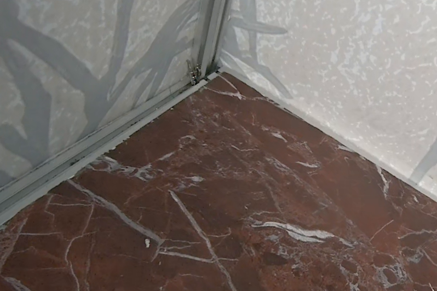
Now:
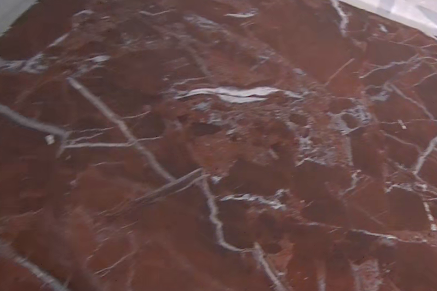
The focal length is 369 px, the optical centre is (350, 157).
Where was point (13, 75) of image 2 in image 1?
[126, 178]
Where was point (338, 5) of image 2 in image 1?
[381, 171]
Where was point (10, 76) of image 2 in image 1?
[123, 179]
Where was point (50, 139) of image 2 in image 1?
[147, 243]
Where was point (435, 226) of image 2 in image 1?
out of view
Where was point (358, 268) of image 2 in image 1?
out of view
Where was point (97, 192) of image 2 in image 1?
out of view
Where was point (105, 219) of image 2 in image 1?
out of view
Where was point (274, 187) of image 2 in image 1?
out of view
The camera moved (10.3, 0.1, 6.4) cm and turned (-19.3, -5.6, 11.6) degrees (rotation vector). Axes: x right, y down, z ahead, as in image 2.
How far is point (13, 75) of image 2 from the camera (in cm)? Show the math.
Match in image 1: (126, 178)
Lens distortion: small, but non-square pixels can throw off triangulation
Estimated depth: about 32.9 cm
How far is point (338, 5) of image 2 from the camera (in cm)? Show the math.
Match in image 1: (381, 171)
Lens distortion: small, but non-square pixels can throw off triangulation
Estimated depth: about 47.9 cm
